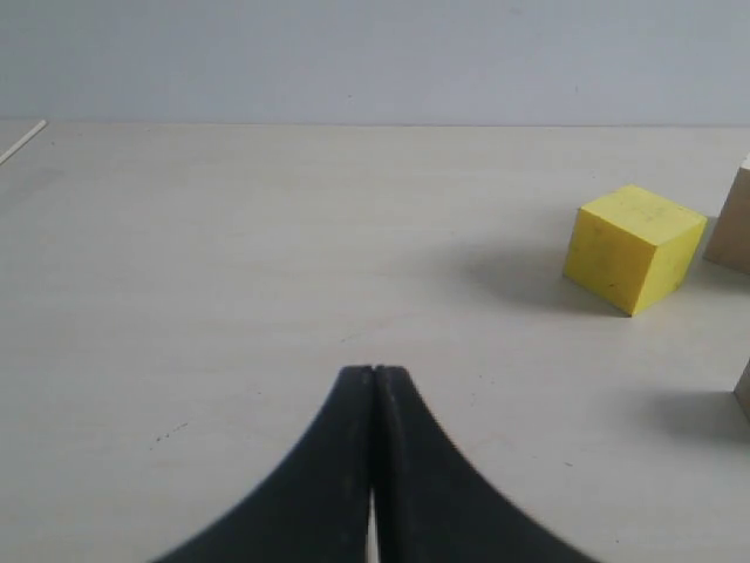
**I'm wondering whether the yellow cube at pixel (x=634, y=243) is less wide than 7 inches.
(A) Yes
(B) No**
A

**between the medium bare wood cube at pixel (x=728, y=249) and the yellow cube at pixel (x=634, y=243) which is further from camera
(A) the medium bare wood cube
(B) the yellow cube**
A

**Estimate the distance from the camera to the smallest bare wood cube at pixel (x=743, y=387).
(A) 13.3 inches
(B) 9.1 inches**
A

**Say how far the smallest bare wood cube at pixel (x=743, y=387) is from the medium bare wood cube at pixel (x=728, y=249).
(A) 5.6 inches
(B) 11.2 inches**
A

